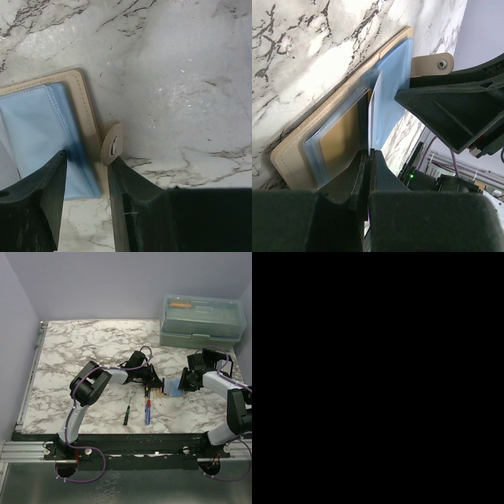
the card holder at (86, 100) fingertip range (centimeters): 4
